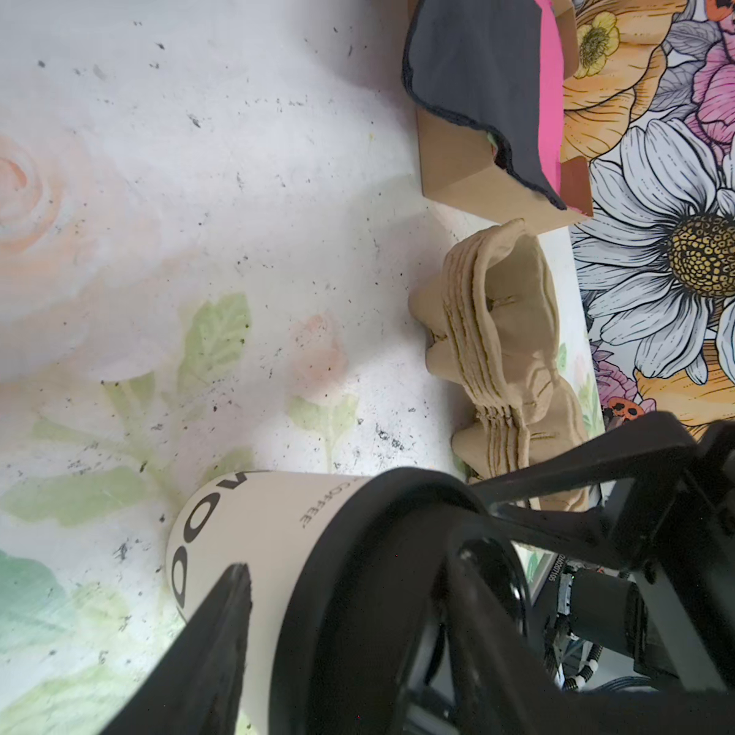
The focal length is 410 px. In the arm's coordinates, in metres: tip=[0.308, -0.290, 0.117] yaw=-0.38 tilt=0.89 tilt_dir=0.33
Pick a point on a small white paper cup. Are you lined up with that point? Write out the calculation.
Small white paper cup: at (258, 528)
Going straight down, the gripper lands at: (352, 589)
Gap right in the picture ≈ 0.001 m
Gap up in the picture ≈ 0.004 m
Picture right, in the arm's axes = (cos(yaw), sin(yaw)) = (cos(-0.38), sin(-0.38)) = (0.929, -0.371)
Picture up, in the arm's axes = (-sin(yaw), cos(yaw)) = (0.371, 0.929)
Move = gap right * picture right + gap up * picture up = 0.001 * (0.929, -0.371) + 0.004 * (0.371, 0.929) = (0.002, 0.003) m
Goal = tip + move = (0.308, -0.290) + (0.002, 0.003) = (0.310, -0.287) m
Distance to move = sqrt(0.002^2 + 0.003^2) = 0.004 m
Lined up (within 0.02 m)? 0.004 < 0.02, so yes
